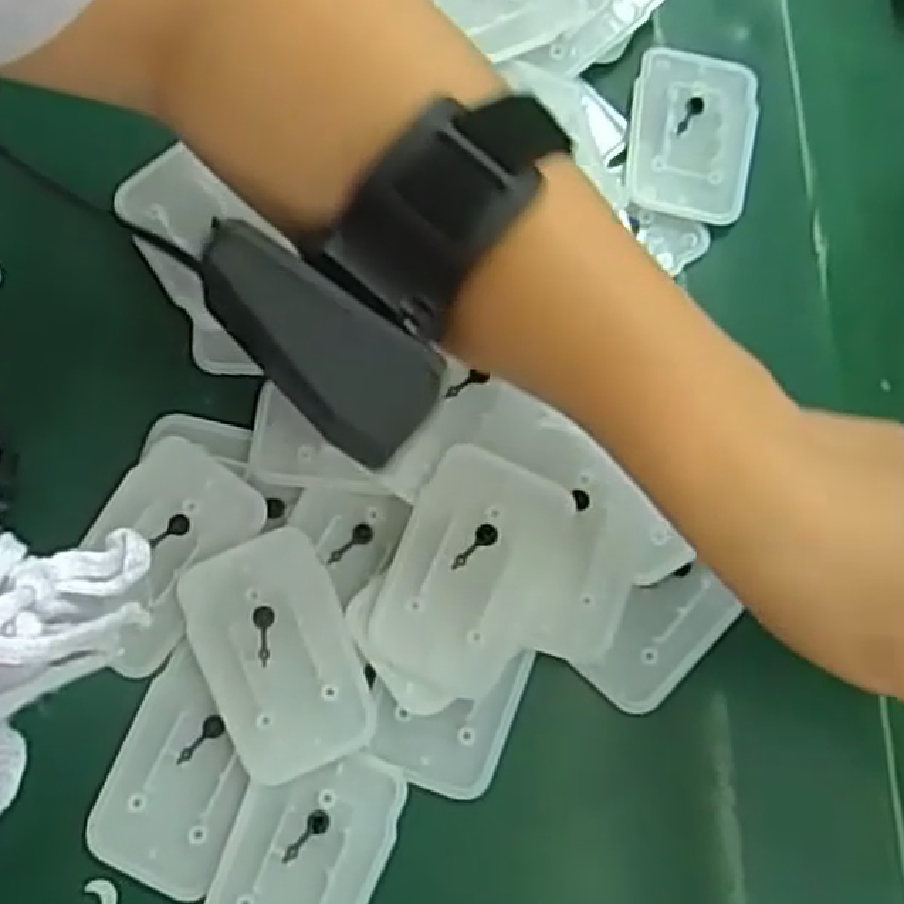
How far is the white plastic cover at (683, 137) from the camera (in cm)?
39.7
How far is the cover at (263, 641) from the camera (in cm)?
33.3
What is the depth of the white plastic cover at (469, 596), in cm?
32.8
